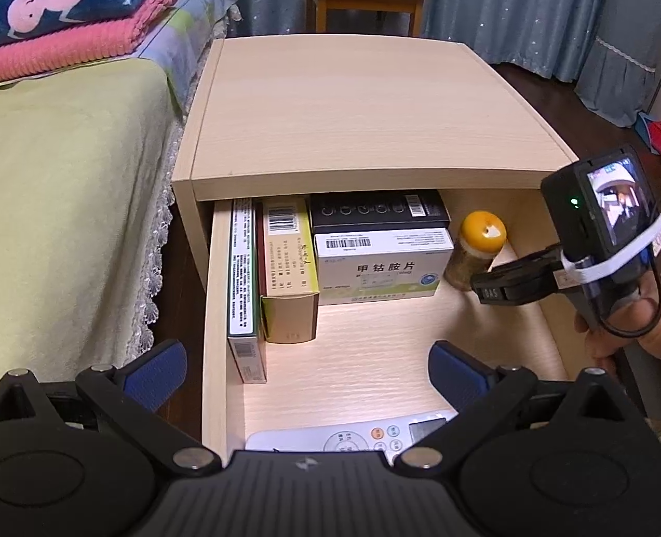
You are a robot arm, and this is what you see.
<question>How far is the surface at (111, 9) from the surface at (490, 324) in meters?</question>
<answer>Approximately 0.862 m.</answer>
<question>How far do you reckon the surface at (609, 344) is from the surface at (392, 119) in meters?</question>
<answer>They're about 0.271 m apart.</answer>
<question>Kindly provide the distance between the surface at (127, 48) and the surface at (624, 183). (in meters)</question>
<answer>roughly 0.839 m</answer>
